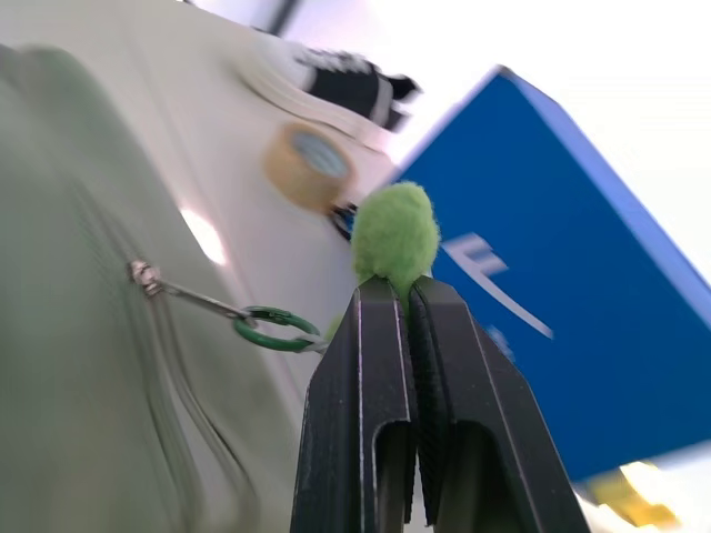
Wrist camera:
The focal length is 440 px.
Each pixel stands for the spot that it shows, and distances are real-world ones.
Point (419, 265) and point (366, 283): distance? 12 millimetres
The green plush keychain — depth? 91 millimetres
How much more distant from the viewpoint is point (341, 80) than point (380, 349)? 452 millimetres
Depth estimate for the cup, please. cup not visible
